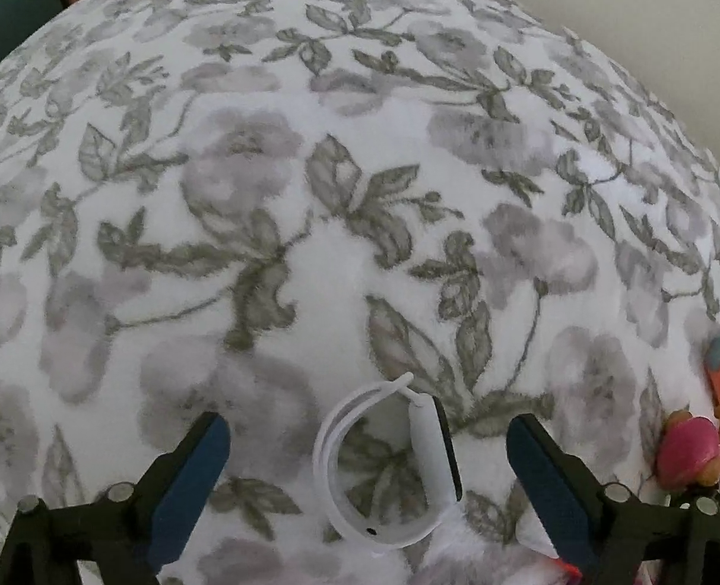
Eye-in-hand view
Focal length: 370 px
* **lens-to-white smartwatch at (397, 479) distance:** 0.123 m
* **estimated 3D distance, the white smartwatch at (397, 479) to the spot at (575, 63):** 0.362 m
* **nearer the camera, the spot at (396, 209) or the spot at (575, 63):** The spot at (396, 209)
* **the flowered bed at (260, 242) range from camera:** 0.151 m
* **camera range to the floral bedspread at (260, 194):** 0.159 m
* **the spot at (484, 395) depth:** 0.138 m
